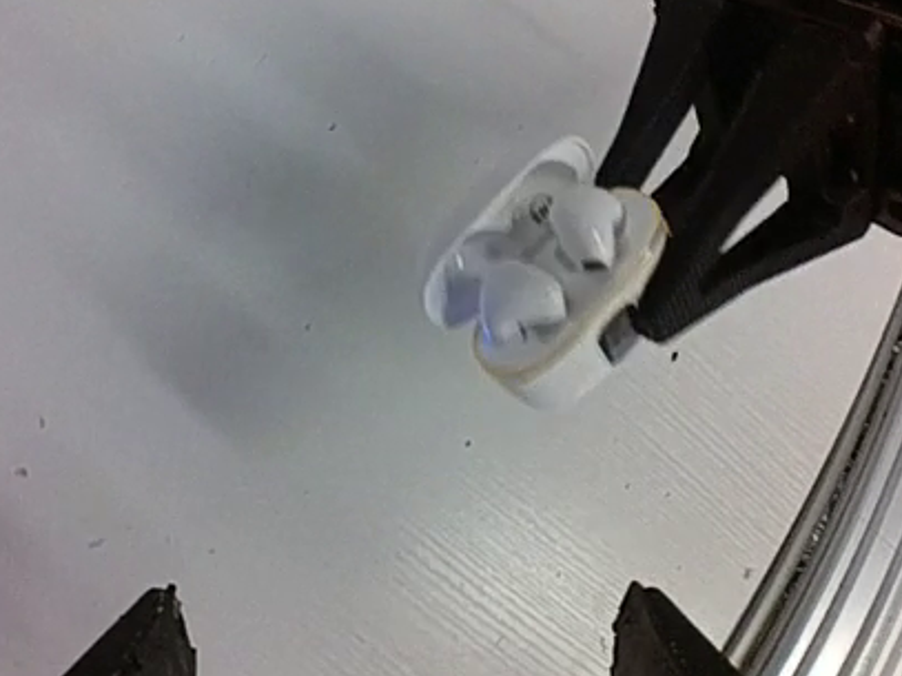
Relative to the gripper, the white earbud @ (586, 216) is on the right.
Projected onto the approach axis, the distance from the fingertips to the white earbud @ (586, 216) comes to 3.8 in.
